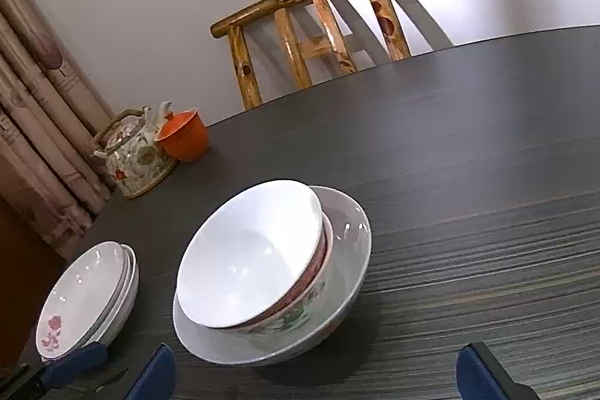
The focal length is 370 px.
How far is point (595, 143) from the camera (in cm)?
25.9
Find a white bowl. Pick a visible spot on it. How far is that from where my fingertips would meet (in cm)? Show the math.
Where the fingertips would meet: at (318, 344), depth ≈ 12.9 cm
White bowl: at (255, 245), depth ≈ 24.9 cm
Ahead = object depth - fingertip depth = 24.9 - 12.9 = 12.0 cm
Right of the fingertips ≈ -4.1 cm
Down from the fingertips ≈ -3.4 cm
Distance = sqrt(ahead^2 + right^2 + down^2) = sqrt(12.0^2 + (-4.1)^2 + (-3.4)^2) = 13.1 cm
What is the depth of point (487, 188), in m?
0.28
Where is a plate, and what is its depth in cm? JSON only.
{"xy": [215, 345], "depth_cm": 20.7}
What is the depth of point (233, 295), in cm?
22.8
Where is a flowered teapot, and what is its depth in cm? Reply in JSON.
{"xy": [138, 164], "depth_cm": 55.6}
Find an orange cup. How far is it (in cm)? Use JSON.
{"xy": [182, 137], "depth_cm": 53.7}
